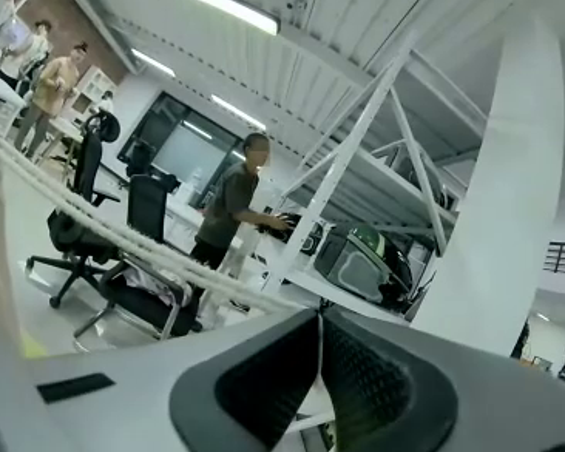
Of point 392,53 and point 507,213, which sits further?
point 392,53

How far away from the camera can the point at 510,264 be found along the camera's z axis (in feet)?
1.419

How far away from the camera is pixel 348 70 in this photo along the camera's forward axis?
1.965m

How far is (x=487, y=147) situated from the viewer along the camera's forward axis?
60.8cm

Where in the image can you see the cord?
[121,235]

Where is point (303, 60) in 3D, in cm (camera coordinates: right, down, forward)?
(19.3, -196.3, 237.5)

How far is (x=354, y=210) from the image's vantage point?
1464 mm

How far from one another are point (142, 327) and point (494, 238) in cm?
198.8

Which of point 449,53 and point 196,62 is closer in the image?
point 449,53

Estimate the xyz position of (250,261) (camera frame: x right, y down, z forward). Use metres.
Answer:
(-0.330, 0.369, 2.457)

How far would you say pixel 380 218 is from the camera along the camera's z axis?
51.67 inches

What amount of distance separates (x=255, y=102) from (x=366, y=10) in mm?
2909

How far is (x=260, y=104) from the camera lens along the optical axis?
3938 mm

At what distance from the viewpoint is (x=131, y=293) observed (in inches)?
43.75

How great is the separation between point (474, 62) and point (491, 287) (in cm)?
177.2

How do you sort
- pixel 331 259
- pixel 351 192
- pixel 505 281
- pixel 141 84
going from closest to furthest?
1. pixel 505 281
2. pixel 331 259
3. pixel 351 192
4. pixel 141 84

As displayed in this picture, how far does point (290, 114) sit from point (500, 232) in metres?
4.051

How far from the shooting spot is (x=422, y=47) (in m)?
1.344
